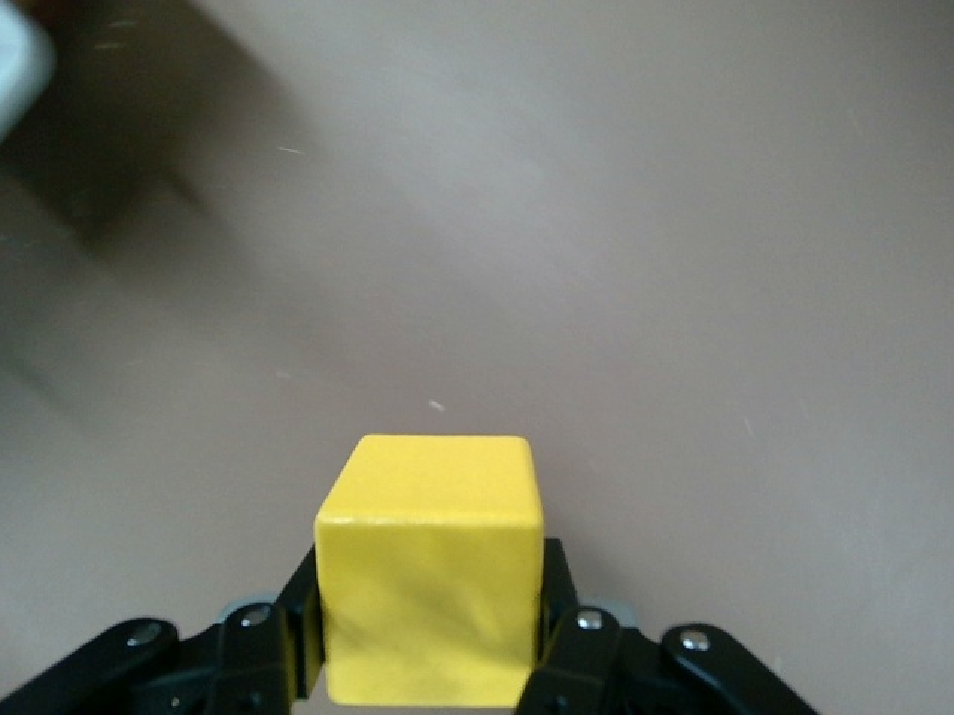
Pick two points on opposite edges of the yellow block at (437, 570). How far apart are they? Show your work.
Actual span: about 5.0 cm
Endpoints: (317, 569), (541, 572)
Apparent span = sqrt((541 - 317)^2 + (572 - 569)^2) = 224 px
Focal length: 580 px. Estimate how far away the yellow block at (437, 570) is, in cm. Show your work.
Depth = focal length * actual span / apparent span = 580 * 5.0 / 224 = 12.9 cm
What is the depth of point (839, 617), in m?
0.352
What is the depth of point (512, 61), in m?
0.355
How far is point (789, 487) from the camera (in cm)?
35.1
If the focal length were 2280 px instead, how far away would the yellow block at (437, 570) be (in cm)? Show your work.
Depth = focal length * actual span / apparent span = 2280 * 5.0 / 224 = 50.9 cm
